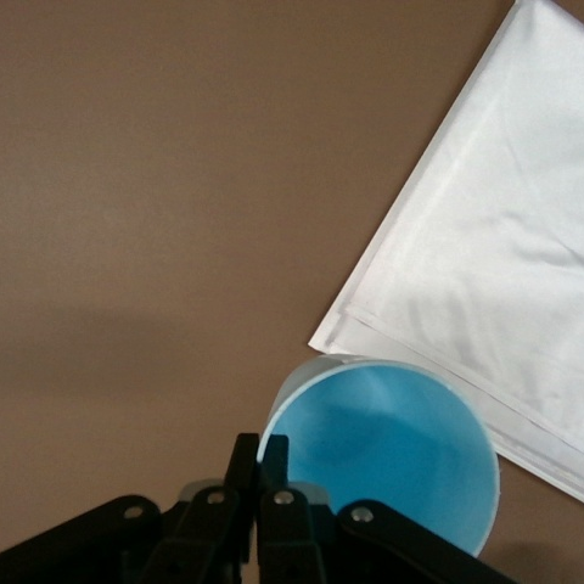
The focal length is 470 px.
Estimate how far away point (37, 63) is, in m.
0.378
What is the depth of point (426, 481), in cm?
18.4
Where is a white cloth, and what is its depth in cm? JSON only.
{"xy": [515, 274], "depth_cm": 41.6}
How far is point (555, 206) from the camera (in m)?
0.414
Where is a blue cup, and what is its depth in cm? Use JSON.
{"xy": [380, 431], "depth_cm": 21.4}
